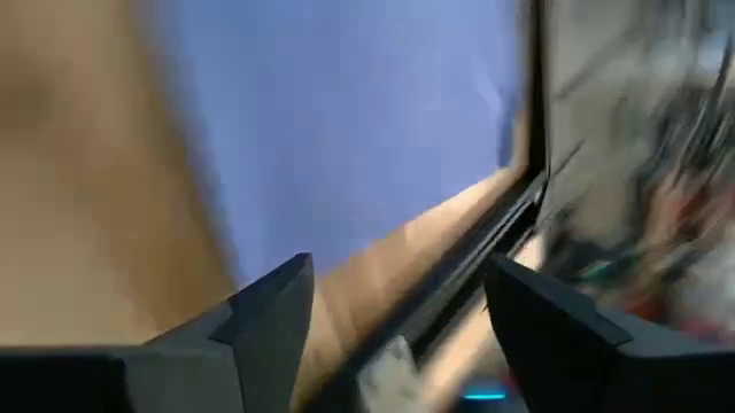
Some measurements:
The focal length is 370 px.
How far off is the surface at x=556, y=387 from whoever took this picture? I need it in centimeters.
7.3 centimeters.

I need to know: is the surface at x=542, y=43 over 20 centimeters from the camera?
Yes.

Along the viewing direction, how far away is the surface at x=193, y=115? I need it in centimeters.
16.7 centimeters.

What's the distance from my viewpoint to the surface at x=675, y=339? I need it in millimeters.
61 millimeters.

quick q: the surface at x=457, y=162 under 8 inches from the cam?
No.

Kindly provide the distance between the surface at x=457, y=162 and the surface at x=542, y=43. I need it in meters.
0.173 meters.

